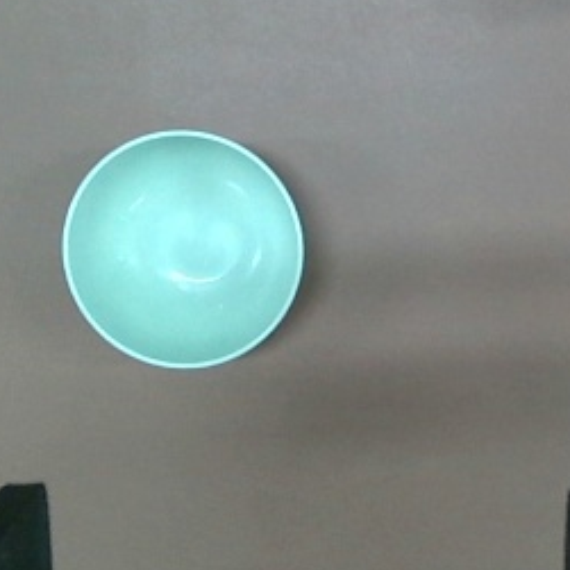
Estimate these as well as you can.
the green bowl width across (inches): 5.4
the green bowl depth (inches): 21.1
